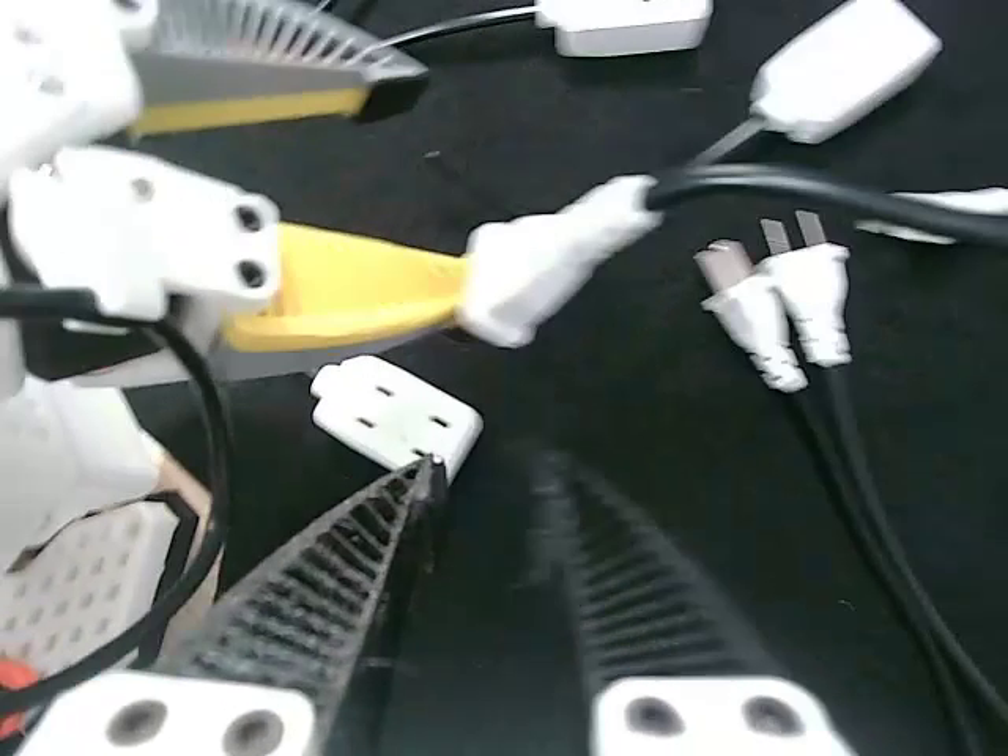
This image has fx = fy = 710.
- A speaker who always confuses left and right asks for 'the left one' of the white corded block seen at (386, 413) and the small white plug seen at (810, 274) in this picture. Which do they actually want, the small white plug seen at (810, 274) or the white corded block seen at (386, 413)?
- The small white plug
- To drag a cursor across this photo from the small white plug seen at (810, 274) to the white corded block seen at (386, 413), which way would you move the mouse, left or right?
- Left
